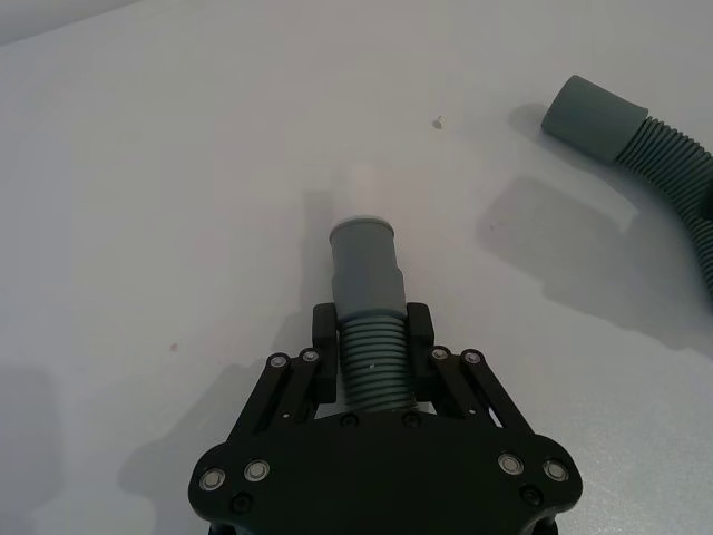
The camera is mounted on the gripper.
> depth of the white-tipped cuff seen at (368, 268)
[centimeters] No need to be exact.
16 centimeters
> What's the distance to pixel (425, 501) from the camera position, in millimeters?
88 millimeters
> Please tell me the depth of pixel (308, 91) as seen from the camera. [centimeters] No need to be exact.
24 centimeters
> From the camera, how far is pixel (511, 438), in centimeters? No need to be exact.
10 centimeters
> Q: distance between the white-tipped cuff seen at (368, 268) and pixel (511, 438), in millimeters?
80 millimeters
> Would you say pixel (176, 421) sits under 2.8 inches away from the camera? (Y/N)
N
